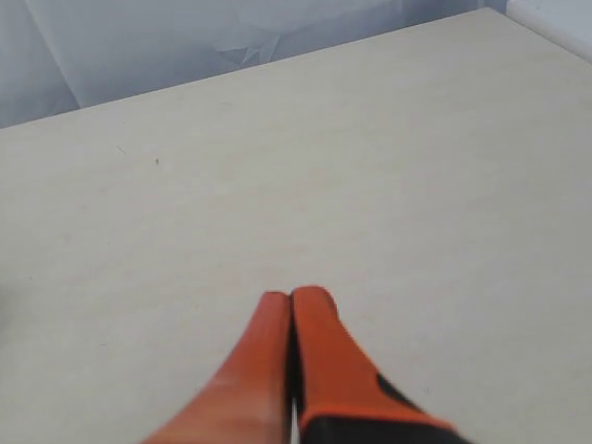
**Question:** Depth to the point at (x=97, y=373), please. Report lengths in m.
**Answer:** 0.326 m.

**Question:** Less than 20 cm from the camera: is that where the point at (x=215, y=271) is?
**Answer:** No.

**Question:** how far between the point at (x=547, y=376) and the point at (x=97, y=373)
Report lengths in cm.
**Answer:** 25.6 cm.

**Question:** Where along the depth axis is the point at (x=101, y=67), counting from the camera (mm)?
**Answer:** 679 mm.

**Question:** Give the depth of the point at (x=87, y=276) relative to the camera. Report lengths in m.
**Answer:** 0.397 m.

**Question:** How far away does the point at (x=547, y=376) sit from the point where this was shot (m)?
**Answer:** 0.271 m.

